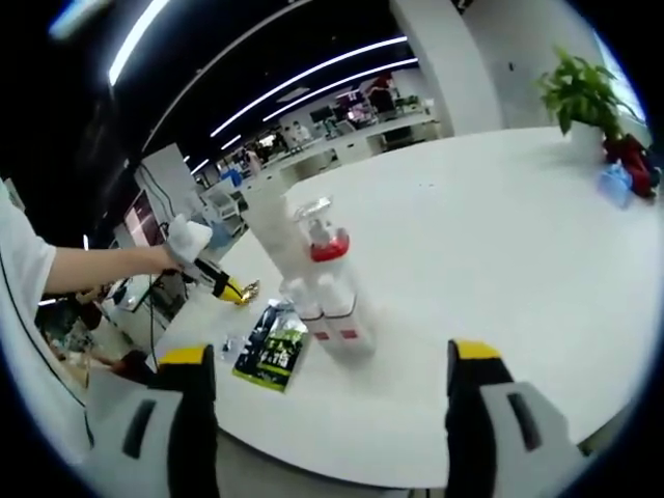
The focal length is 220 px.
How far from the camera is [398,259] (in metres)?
0.340

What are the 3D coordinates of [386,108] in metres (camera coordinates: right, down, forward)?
(1.023, -2.553, 3.287)

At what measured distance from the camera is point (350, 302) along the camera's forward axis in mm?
190

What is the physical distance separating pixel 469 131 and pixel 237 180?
147.81 inches

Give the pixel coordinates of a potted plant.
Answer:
(581, 94)

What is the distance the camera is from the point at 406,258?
13.14 inches

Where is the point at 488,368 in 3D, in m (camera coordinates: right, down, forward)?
(0.067, 0.051, 0.063)

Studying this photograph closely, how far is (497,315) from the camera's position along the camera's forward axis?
0.600 feet

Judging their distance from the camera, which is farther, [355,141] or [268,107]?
[268,107]

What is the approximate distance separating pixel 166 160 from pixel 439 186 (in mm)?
5052

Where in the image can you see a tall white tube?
(273, 234)

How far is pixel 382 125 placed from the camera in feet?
9.102

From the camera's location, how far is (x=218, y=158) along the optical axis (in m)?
4.872

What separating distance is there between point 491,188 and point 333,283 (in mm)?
446

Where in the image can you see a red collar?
[328, 247]

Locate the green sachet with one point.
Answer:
[273,349]

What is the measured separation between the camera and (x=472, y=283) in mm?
236

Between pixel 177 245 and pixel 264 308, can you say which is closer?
pixel 177 245

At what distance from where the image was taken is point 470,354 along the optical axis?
0.078 m

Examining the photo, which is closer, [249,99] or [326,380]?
[326,380]

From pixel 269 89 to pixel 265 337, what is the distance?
202.60 inches
